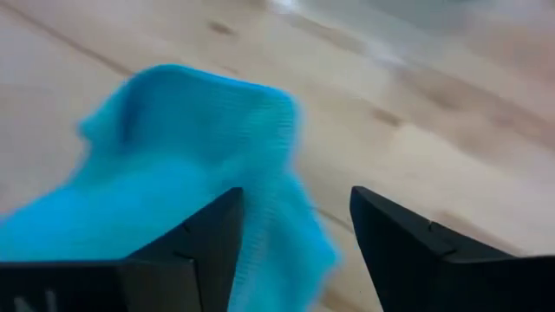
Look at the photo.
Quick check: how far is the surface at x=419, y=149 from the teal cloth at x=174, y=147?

15.6 cm

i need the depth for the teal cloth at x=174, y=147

14.6 cm

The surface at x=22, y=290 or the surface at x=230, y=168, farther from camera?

The surface at x=230, y=168

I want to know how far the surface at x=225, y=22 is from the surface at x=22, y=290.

22.4 cm

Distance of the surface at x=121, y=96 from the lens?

14.6 cm

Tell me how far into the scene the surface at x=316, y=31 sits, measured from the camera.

22.4 cm

